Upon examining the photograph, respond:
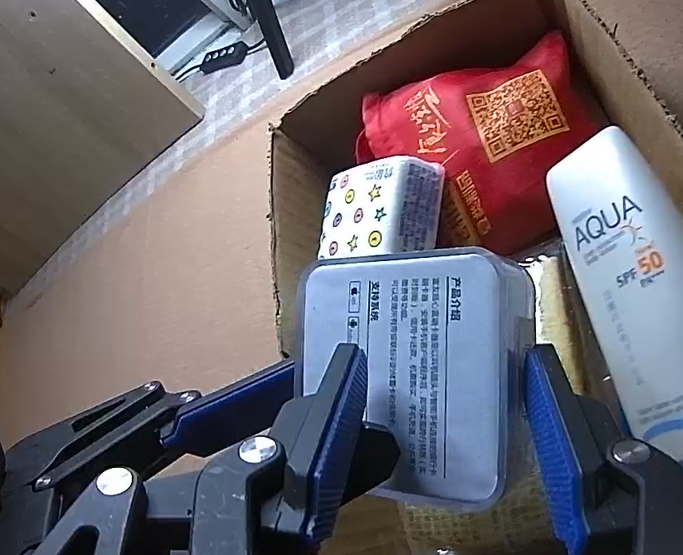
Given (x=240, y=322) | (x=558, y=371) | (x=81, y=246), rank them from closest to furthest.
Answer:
(x=558, y=371) → (x=240, y=322) → (x=81, y=246)

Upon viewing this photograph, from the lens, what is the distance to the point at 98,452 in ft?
0.437

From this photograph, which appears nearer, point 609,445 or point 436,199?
point 609,445

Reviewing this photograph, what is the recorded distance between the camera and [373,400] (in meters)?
0.124

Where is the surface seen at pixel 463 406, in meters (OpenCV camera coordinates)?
(0.028, 0.031, 0.109)

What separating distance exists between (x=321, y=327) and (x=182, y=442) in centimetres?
6.5

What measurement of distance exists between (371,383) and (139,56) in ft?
1.404

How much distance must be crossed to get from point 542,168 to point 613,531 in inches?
6.03

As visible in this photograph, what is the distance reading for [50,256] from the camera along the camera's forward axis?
65.5 centimetres

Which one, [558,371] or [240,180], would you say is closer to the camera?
[558,371]

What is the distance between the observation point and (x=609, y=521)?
6.1 cm

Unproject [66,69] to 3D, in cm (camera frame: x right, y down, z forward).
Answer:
(-29.4, -19.8, 41.4)

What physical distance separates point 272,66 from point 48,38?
24.2 cm

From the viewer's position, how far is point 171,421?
0.500ft

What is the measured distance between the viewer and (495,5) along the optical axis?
0.686 feet

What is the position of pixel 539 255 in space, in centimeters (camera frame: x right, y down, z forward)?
(7.9, -0.8, 18.4)

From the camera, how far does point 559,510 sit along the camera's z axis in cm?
7.2

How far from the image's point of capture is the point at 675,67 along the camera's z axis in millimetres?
198

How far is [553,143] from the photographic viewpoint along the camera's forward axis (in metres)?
0.180

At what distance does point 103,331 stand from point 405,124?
0.390m

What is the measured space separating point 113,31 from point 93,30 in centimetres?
2.2

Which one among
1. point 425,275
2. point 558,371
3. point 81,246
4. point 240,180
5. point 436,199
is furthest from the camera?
point 81,246

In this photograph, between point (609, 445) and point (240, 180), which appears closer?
point (609, 445)
